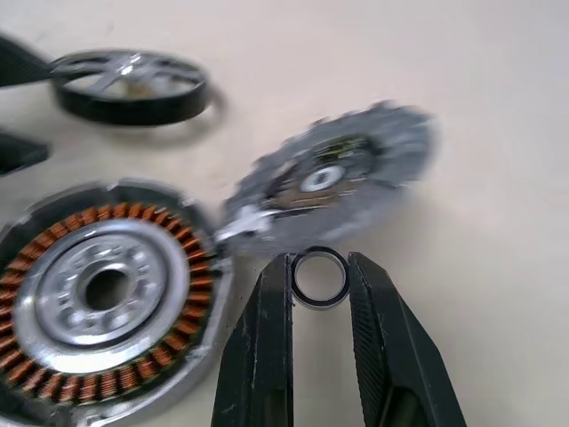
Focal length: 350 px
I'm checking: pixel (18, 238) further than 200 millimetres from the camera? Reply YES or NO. NO
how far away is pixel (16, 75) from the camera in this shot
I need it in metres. 0.161 metres
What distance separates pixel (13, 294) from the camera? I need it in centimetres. 12.1 centimetres
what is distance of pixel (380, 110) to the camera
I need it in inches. 5.6 inches
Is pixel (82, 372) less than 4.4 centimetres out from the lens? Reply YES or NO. NO
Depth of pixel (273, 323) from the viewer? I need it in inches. 2.8 inches
